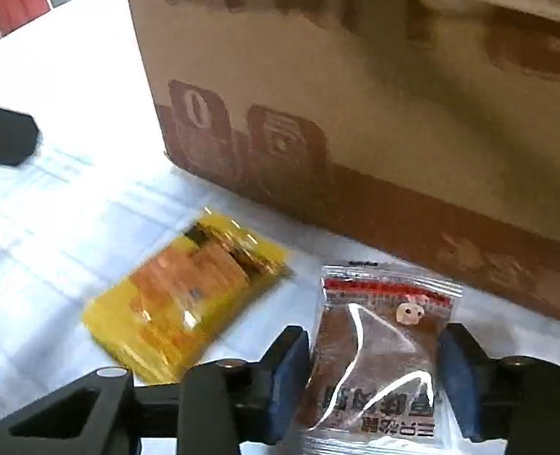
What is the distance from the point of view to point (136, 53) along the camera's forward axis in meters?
0.368

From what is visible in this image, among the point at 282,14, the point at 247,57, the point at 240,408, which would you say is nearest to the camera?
the point at 240,408

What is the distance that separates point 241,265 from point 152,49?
0.095 metres

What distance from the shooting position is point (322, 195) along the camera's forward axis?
0.652ft

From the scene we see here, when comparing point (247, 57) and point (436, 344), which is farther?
point (247, 57)

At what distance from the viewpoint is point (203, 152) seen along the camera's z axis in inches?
9.12

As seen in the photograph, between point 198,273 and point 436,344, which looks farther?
point 198,273

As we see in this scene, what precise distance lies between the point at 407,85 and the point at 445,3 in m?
0.029

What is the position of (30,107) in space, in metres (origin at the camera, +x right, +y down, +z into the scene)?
(-0.170, -0.077, 0.334)

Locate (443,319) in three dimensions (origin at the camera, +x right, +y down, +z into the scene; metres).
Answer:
(0.045, 0.026, 0.146)

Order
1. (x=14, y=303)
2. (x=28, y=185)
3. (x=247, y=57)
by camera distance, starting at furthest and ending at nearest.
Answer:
1. (x=28, y=185)
2. (x=14, y=303)
3. (x=247, y=57)

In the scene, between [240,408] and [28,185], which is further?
[28,185]

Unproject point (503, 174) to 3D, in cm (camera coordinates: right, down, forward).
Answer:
(6.1, -1.5, 14.1)

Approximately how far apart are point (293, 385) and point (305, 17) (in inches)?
4.02

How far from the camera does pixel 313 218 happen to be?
210 millimetres

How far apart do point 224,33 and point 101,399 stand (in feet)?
0.437

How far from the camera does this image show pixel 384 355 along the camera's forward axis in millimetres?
139

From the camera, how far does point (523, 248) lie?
0.152 m

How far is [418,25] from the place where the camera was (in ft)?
0.423

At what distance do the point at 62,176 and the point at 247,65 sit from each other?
139 mm

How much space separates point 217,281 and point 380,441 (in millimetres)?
84

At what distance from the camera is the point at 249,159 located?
21.4cm

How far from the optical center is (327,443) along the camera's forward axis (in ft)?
0.430
